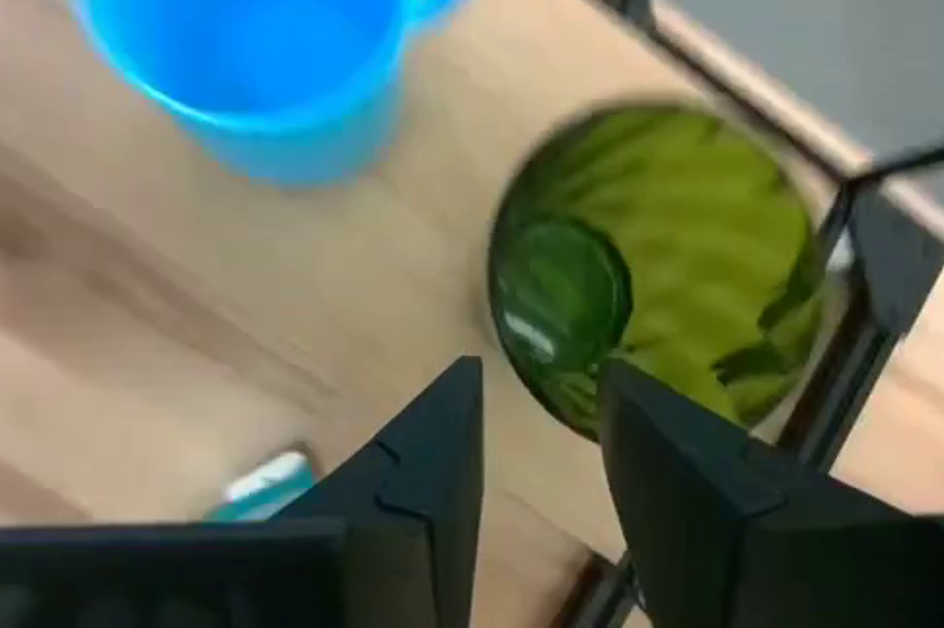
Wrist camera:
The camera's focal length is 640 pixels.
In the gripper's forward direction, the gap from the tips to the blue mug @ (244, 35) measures 15.6 centimetres.
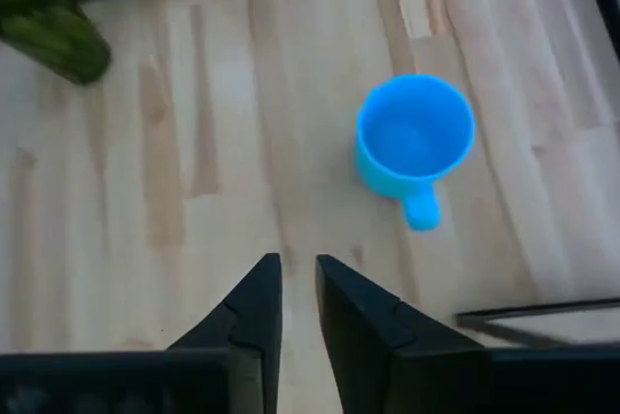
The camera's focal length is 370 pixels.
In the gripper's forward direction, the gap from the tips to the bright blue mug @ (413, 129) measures 26.2 centimetres.
